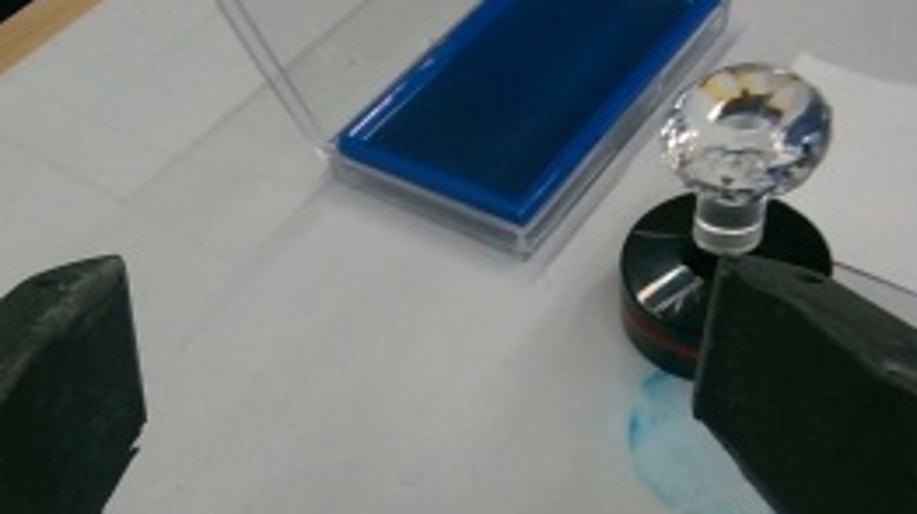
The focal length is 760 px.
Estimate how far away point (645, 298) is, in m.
0.200
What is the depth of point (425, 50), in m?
0.294
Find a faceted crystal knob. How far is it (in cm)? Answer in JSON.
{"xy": [743, 134], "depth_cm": 16.1}
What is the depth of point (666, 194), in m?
0.248
